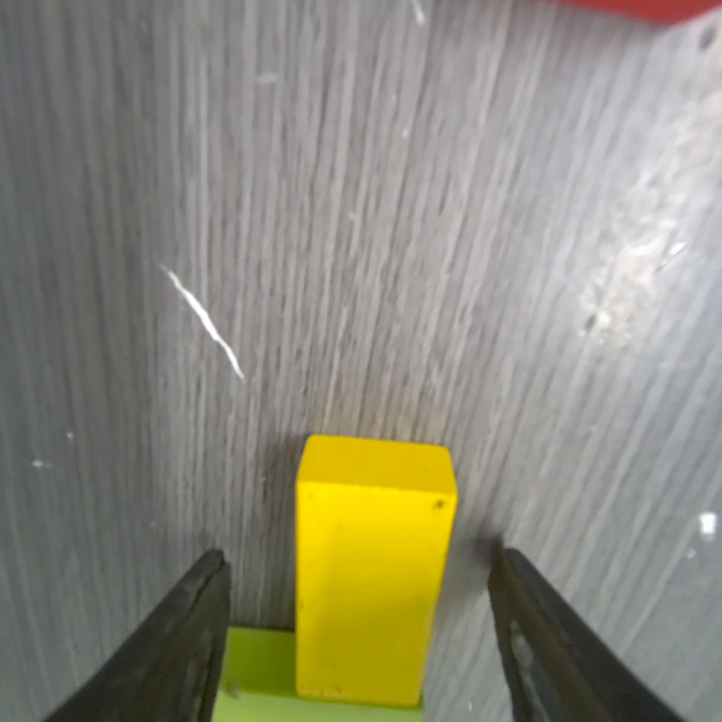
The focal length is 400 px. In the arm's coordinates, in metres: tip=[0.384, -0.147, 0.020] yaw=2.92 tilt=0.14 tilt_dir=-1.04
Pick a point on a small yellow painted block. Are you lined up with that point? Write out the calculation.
Small yellow painted block: pixel (373, 580)
Going straight down, the gripper lands at: (355, 575)
Gap right in the picture ≈ 0.005 m
Gap up in the picture ≈ 0.011 m
Picture right, in the arm's axes = (cos(yaw), sin(yaw)) = (cos(2.92), sin(2.92)) = (-0.976, 0.220)
Picture up, in the arm's axes = (-sin(yaw), cos(yaw)) = (-0.220, -0.976)
Move = gap right × picture right + gap up × picture up = 0.005 × (-0.976, 0.220) + 0.011 × (-0.220, -0.976) = (-0.007, -0.010) m
Target = tip + move = (0.384, -0.147) + (-0.007, -0.010) = (0.377, -0.157) m
Length of the move = √((-0.007)² + (-0.010)²) = 0.012 m
Lined up (within 0.02 m)? 0.012 < 0.02, so yes
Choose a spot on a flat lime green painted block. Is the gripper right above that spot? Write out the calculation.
Flat lime green painted block: pixel (260, 669)
Going straight down, the gripper lands at: (355, 575)
Gap right in the picture ≈ -0.024 m
Gap up in the picture ≈ -0.026 m
Picture right, in the arm's axes = (cos(yaw), sin(yaw)) = (cos(2.92), sin(2.92)) = (-0.976, 0.220)
Picture up, in the arm's axes = (-sin(yaw), cos(yaw)) = (-0.220, -0.976)
Move = gap right × picture right + gap up × picture up = -0.024 × (-0.976, 0.220) + (-0.026) × (-0.220, -0.976) = (0.029, 0.020) m
Target = tip + move = (0.384, -0.147) + (0.029, 0.020) = (0.413, -0.127) m
Length of the move = √(0.029² + 0.020²) = 0.035 m
Lined up (within 0.02 m)? 0.035 ≥ 0.02, so no
